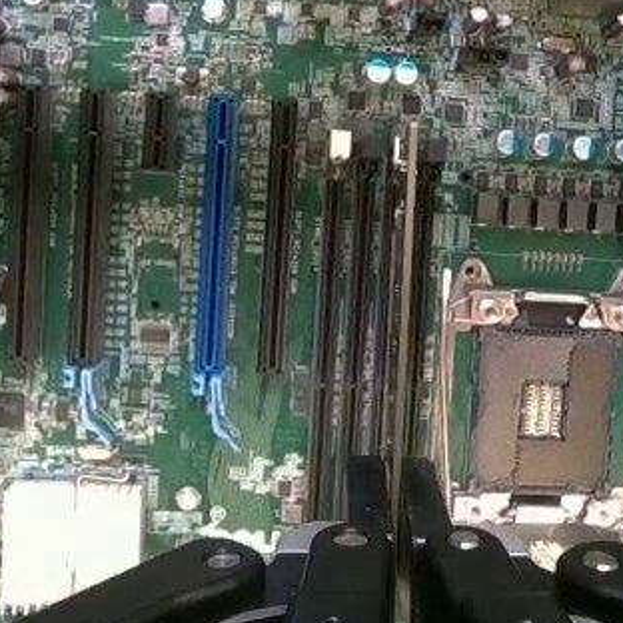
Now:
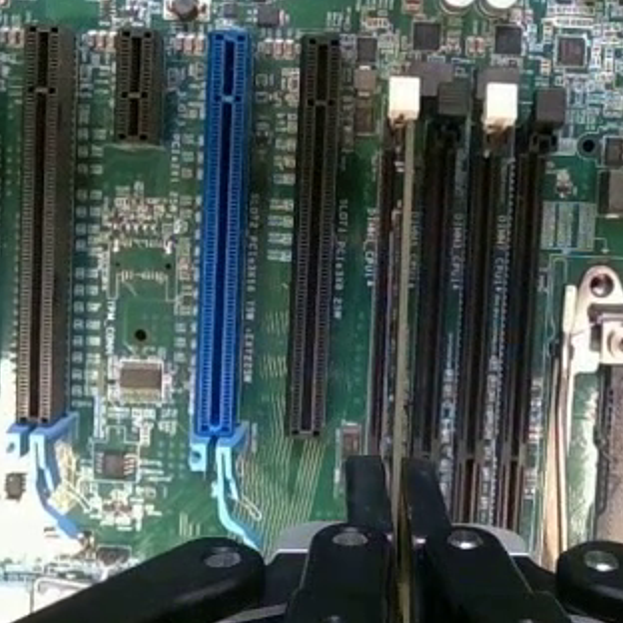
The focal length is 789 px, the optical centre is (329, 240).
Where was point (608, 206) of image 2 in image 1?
[477, 218]
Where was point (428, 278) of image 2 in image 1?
[356, 266]
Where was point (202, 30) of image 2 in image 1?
[203, 94]
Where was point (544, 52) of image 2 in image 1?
[435, 113]
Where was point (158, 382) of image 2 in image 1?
[167, 338]
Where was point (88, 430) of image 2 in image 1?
[116, 372]
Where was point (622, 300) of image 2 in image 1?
[487, 282]
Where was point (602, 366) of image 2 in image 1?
[473, 326]
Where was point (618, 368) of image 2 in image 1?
[484, 328]
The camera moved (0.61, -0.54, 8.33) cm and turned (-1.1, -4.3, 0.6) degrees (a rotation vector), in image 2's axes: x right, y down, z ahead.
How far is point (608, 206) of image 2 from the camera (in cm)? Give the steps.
In image 1: (477, 218)
Lens distortion: small
Without the rotation = (477, 218) rotated by (1.1, 4.3, -0.6) degrees = (539, 200)
Shift in x = 539 - 608 = -69 px
Pixels from centre = 539 - 329 = 210 px
Depth = (focal length * move right - pixels from centre * move ahead) / shift = (789 * 0.61 - 210 * 8.33) / (-69) = (481.29 - 1749.3) / (-69) = -1268.01 / (-69) = 18.4 cm
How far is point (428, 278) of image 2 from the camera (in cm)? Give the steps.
In image 1: (356, 266)
Lens distortion: small
Without the rotation = (356, 266) rotated by (1.1, 4.3, -0.6) degrees = (416, 250)
Shift in y = 250 - 278 = -28 px
Pixels from centre = 250 - 240 = 10 px
Depth = (focal length * move down - pixels from centre * move ahead) / shift = (789 * (-0.54) - 10 * 8.33) / (-28) = (-426.06 - 83.3) / (-28) = -509.36 / (-28) = 18.2 cm
